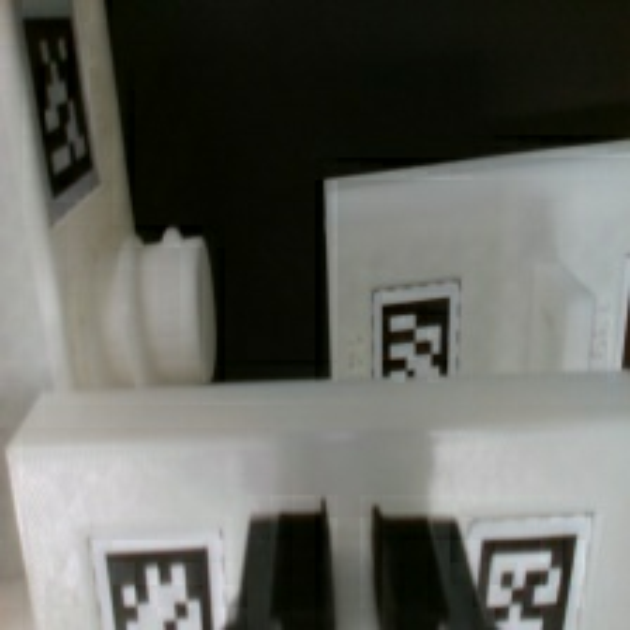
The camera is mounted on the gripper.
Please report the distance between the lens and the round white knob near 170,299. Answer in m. It's 0.098 metres away.
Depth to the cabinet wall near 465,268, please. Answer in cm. It's 13.0 centimetres away.
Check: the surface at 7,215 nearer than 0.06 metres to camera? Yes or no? no
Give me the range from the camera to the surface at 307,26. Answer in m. It's about 0.124 metres away.
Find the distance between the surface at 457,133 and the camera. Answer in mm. Its depth is about 133 millimetres.
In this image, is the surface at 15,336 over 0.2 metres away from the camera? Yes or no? no
